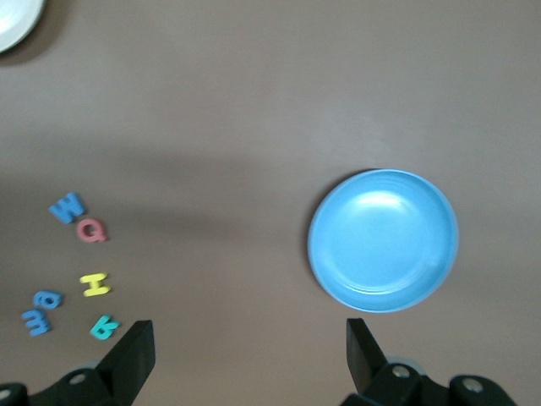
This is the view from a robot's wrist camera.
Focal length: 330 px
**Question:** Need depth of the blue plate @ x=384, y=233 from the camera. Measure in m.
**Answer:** 0.452 m

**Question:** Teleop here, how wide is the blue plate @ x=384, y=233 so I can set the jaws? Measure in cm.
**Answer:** 19.9 cm

